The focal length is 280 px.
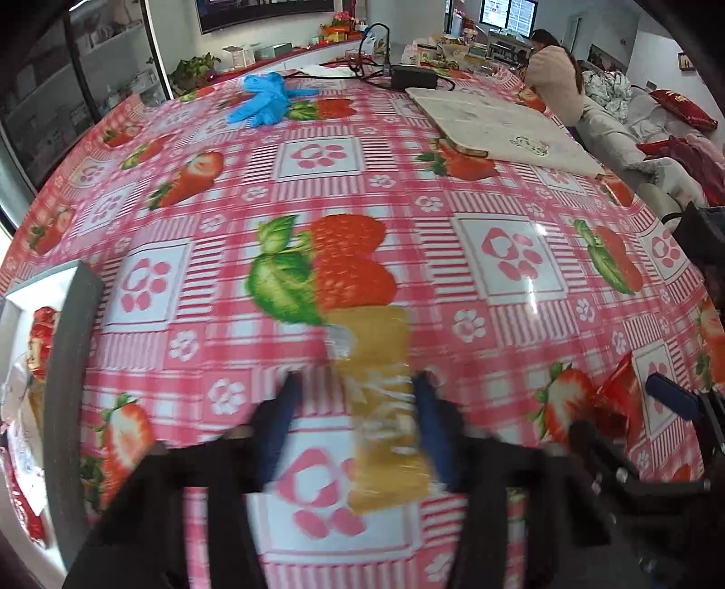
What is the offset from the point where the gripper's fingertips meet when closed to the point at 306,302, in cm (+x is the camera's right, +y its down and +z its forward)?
(-2.6, -3.8, 1.4)

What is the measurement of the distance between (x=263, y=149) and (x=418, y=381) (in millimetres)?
242

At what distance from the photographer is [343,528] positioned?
0.309ft

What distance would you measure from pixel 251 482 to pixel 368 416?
0.058m

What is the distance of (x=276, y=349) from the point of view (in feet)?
0.437

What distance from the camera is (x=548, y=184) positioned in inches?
8.21

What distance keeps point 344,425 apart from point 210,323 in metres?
0.090

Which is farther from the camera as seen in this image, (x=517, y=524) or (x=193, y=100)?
(x=193, y=100)

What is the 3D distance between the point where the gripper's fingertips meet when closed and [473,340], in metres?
0.064

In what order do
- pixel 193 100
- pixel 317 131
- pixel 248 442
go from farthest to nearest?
pixel 193 100, pixel 317 131, pixel 248 442

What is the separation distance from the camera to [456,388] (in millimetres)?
124

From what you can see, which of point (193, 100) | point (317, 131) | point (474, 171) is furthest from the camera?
point (193, 100)

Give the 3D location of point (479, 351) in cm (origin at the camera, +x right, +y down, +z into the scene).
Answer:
(6.3, 2.1, 13.2)

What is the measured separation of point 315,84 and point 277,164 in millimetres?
250

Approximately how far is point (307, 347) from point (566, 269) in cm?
18.4

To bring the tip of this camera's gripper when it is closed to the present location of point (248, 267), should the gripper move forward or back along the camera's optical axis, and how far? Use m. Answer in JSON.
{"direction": "forward", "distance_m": 0.026}

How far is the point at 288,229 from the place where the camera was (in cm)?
17.0

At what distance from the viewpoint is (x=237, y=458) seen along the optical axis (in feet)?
0.222

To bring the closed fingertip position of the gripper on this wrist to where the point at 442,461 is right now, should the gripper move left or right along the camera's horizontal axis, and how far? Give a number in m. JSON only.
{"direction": "right", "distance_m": 0.028}

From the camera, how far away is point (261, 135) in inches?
9.38

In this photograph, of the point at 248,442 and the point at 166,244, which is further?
the point at 166,244

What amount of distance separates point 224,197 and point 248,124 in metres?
0.144

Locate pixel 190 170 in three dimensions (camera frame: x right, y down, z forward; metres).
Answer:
(-0.163, -0.137, 0.213)

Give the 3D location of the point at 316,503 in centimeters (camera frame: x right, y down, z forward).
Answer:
(-1.7, 8.4, 10.0)

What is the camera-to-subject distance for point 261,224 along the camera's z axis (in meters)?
0.173

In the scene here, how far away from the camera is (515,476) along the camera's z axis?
0.197ft

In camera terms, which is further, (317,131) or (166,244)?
(317,131)
